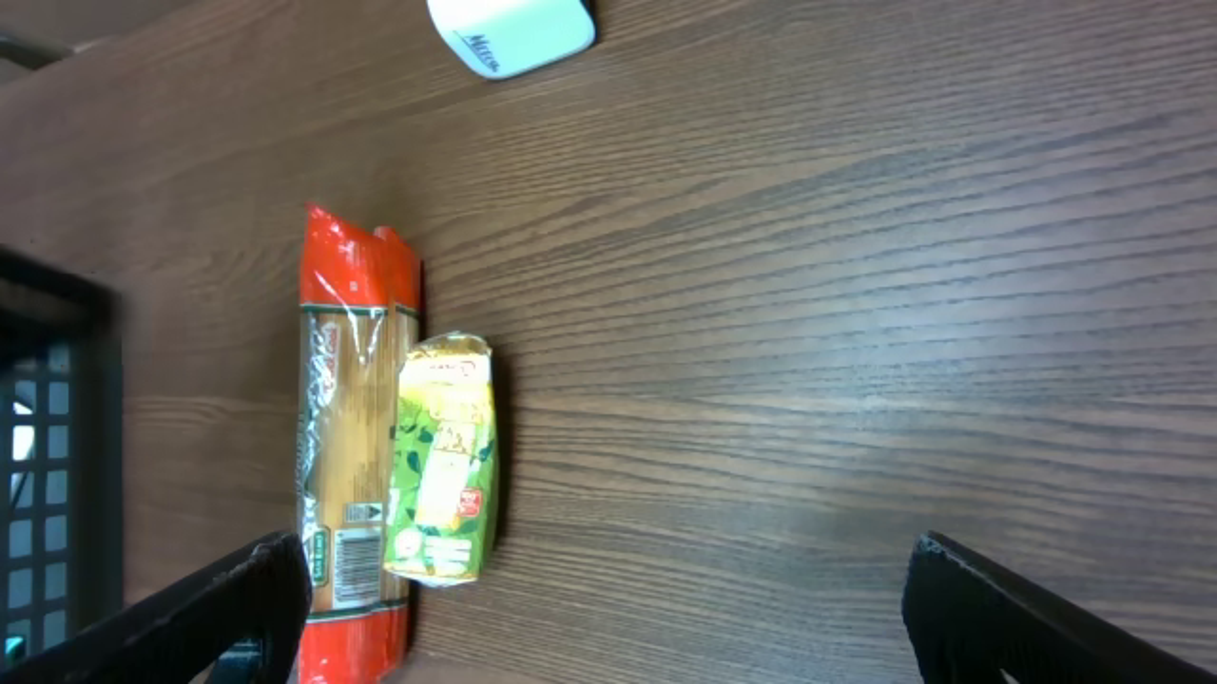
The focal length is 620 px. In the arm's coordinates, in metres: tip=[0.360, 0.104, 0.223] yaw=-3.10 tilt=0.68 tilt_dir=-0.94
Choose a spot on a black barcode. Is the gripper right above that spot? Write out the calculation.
Black barcode: pixel (356, 542)
Where the gripper would land: (796, 462)
Error right in the image ≈ -0.241 m
Error up in the image ≈ -0.052 m
Image right, in the arm's axes = (cos(yaw), sin(yaw)) = (cos(-3.10), sin(-3.10)) = (-0.999, -0.042)
Image up, in the arm's axes = (-sin(yaw), cos(yaw)) = (0.042, -0.999)
Move = error right × image right + error up × image up = -0.241 × (-0.999, -0.042) + (-0.052) × (0.042, -0.999) = (0.239, 0.062) m
Goal = tip + move = (0.360, 0.104) + (0.239, 0.062) = (0.599, 0.166) m
Distance to move = √(0.239² + 0.062²) = 0.247 m
Lined up (within 0.02 m)? 0.247 ≥ 0.02, so no
